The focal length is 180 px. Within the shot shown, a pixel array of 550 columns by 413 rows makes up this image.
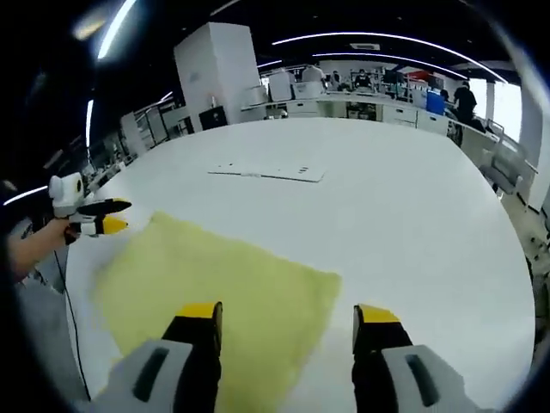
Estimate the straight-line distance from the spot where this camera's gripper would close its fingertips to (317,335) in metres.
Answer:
0.046

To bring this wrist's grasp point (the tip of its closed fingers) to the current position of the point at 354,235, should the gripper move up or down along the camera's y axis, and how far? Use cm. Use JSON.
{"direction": "up", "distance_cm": 3.7}

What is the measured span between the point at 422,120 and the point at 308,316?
87.42 inches

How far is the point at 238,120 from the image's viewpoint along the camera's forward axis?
95.28 inches

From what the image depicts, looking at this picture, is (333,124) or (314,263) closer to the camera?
(314,263)

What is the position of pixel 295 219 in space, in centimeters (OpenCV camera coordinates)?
(1.5, -0.1, 24.7)

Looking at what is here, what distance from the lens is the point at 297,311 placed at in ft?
0.492

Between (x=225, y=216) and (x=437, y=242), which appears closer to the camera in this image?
(x=437, y=242)

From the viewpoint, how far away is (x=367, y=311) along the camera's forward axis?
88mm

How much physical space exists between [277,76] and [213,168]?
2.102m

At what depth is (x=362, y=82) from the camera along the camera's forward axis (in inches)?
152.68

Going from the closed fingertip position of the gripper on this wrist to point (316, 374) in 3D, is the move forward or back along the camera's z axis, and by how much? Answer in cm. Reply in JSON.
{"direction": "back", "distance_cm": 2.3}

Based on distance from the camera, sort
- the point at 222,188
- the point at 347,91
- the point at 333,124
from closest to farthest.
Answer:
the point at 222,188, the point at 333,124, the point at 347,91

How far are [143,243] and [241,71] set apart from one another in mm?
3134

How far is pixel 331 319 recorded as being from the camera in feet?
0.460

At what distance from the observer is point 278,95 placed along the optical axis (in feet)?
6.368

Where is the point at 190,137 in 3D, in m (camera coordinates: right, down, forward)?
(-0.683, -0.606, 1.094)

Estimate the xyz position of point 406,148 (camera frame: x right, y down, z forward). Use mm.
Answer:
(346, -204, 398)

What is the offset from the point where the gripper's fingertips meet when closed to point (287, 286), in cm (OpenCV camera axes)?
(-0.8, 1.0, 4.3)

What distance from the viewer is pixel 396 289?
0.479 feet

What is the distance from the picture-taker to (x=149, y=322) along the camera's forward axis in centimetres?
14.6

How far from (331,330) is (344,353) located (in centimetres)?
2.4

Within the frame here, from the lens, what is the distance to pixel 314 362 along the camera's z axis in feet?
0.371

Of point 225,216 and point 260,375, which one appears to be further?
point 225,216

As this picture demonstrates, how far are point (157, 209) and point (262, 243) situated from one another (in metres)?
0.298

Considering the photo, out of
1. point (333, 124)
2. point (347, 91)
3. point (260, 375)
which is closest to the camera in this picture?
point (260, 375)

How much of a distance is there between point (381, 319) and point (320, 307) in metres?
0.080
